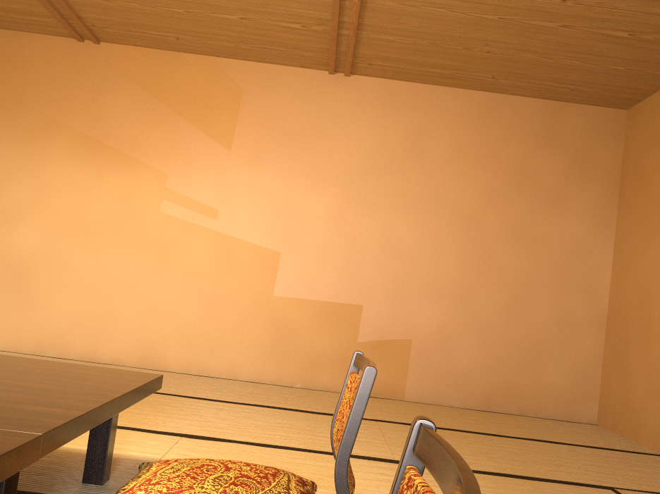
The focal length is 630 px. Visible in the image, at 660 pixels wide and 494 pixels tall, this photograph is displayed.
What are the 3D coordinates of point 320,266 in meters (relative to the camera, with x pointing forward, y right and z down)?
(4.88, -0.08, 0.15)

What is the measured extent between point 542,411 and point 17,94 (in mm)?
4790

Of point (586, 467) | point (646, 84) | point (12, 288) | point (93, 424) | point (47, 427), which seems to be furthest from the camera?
point (12, 288)

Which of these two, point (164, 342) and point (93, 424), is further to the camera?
point (164, 342)

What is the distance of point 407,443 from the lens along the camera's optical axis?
2.86 ft

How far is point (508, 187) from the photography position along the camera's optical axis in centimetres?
496

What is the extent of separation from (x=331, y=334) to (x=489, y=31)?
7.95ft

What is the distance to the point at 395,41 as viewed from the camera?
429 centimetres

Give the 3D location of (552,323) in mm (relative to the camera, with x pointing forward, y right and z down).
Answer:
(4877, 1735, 601)

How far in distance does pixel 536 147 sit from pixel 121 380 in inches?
157

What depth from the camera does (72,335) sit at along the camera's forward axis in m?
4.79

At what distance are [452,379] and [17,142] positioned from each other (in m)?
3.86

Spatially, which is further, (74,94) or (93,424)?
(74,94)

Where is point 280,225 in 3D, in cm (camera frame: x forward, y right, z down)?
(490, -39, -16)

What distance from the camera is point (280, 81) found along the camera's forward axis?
4.99 meters

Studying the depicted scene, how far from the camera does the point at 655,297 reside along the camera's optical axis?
13.9 feet

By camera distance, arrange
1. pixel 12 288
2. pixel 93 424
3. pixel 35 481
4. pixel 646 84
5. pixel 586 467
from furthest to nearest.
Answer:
pixel 12 288, pixel 646 84, pixel 586 467, pixel 35 481, pixel 93 424

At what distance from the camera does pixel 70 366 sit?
85.1 inches

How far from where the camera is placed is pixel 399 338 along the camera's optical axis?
15.9 ft

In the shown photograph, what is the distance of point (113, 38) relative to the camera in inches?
192

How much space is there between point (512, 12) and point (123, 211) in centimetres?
313

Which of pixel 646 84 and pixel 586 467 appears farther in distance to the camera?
pixel 646 84

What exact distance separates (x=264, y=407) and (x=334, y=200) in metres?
1.82
